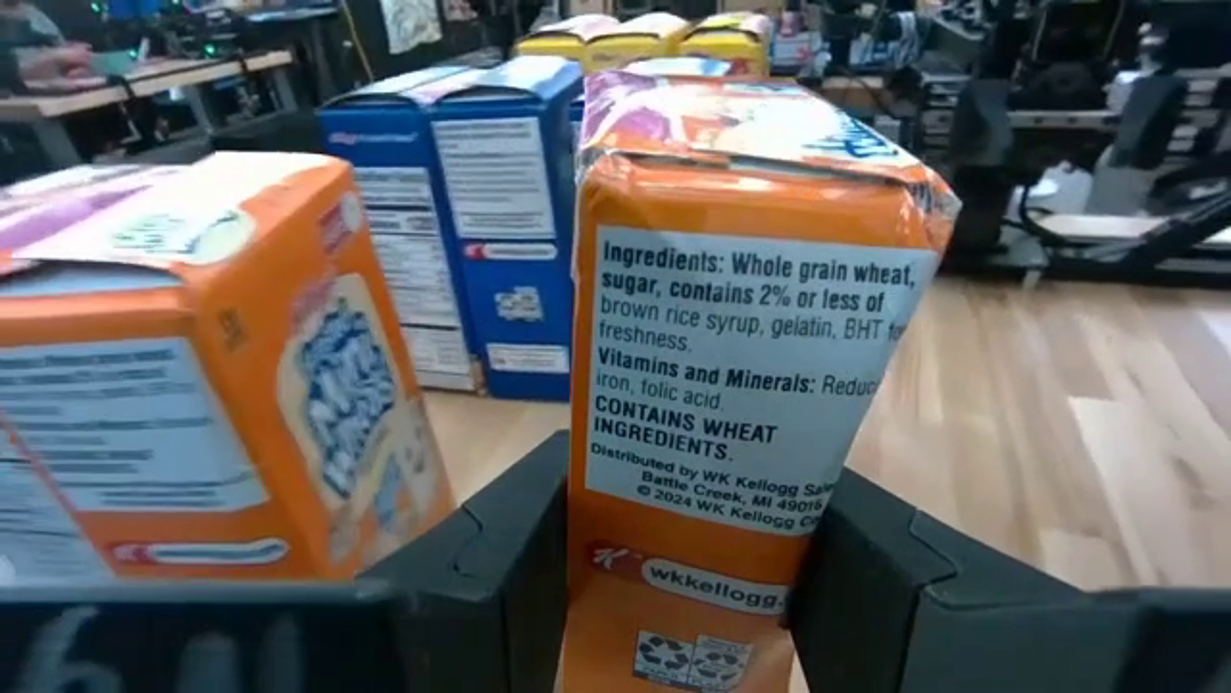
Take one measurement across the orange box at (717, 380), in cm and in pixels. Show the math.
Actual span ≈ 3.4 cm
Endpoints: (573, 373), (878, 388)
Apparent span = √((878 - 573)² + (388 - 373)²) = 305 px
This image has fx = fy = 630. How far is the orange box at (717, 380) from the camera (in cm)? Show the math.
Distance from the camera = focal length · actual span / apparent span = 630 · 3.4 / 305 = 7.0 cm
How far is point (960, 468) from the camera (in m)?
0.415
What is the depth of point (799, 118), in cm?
8.0
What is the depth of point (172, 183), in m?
0.132
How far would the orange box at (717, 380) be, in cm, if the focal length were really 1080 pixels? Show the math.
Distance from the camera = focal length · actual span / apparent span = 1080 · 3.4 / 305 = 12.0 cm
